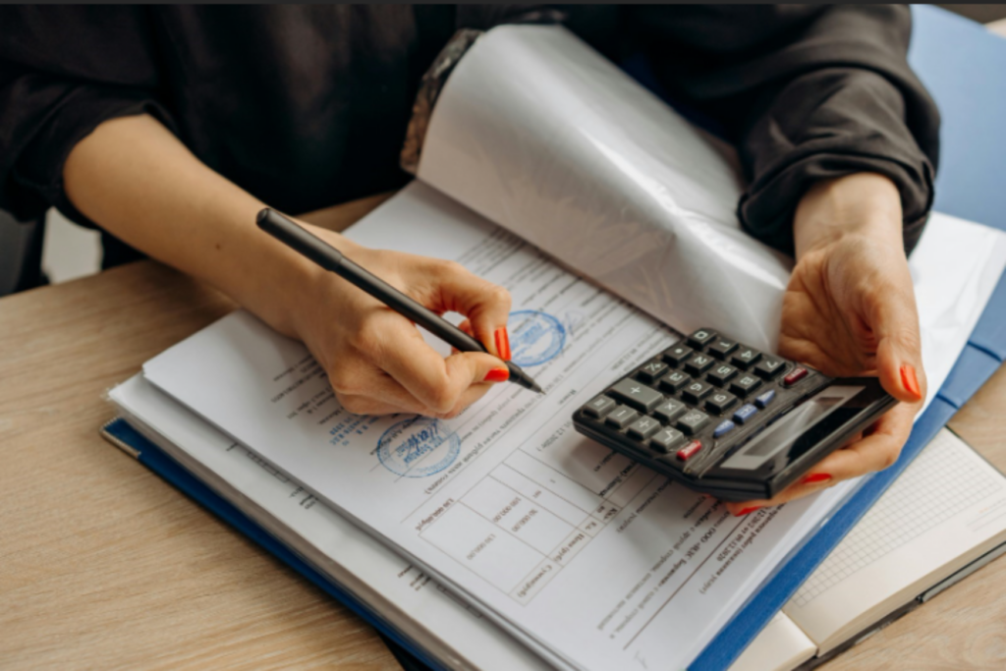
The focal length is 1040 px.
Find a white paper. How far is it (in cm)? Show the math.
Position in the image: (600, 182)
Endpoints: (453, 71), (779, 315)
Span in the image = sqrt((779 - 453)**2 + (315 - 71)**2) = 407 px
True span ~ 20.3 cm
Distance = focal length * true span / span in the image = 1040 * 20.3 / 407 = 51.9 cm
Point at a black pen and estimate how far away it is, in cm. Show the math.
Position in the image: (377, 288)
Endpoints: (258, 213), (542, 390)
Span in the image = sqrt((542 - 258)**2 + (390 - 213)**2) = 335 px
True span ~ 13.6 cm
Distance = focal length * true span / span in the image = 1040 * 13.6 / 335 = 42.2 cm
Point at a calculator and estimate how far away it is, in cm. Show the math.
Position in the image: (730, 417)
Endpoints: (574, 417), (893, 405)
Span in the image = sqrt((893 - 574)**2 + (417 - 405)**2) = 319 px
True span ~ 12.7 cm
Distance = focal length * true span / span in the image = 1040 * 12.7 / 319 = 41.4 cm
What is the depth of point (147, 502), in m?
0.435
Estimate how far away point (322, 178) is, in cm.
63.1
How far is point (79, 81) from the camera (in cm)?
51.4
